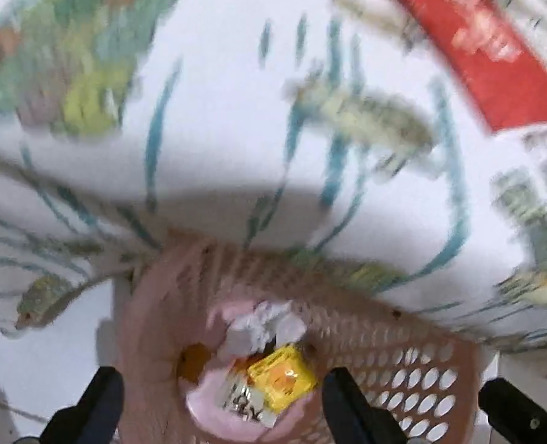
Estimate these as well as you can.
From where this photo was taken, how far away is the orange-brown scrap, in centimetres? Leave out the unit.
36.4
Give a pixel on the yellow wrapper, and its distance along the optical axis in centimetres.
(281, 381), 36.5 centimeters
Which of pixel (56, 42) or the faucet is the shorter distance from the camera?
Not in the image.
